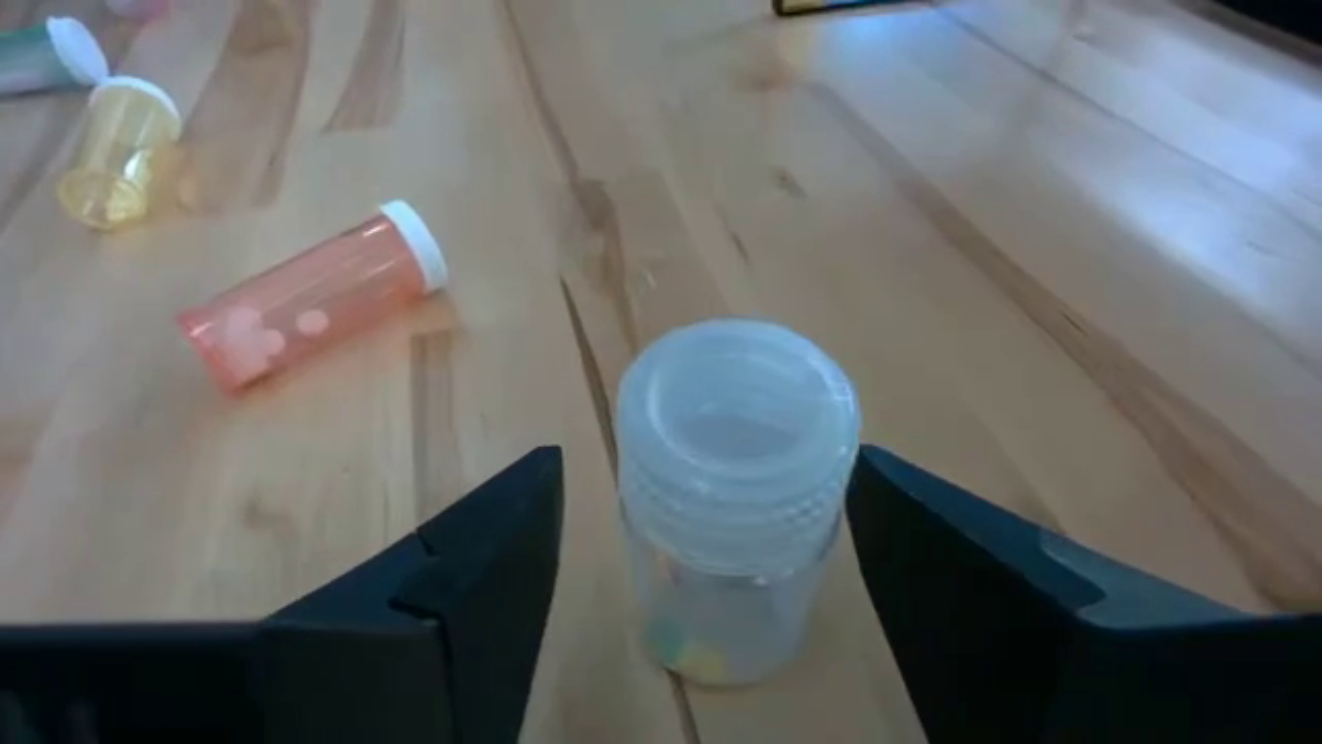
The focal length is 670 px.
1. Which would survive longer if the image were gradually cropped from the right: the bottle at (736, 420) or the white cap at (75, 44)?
the white cap
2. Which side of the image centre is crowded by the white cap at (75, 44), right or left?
left
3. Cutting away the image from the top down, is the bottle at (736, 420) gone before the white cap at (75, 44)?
no
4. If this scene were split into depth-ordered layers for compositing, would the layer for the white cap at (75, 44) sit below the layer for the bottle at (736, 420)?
yes
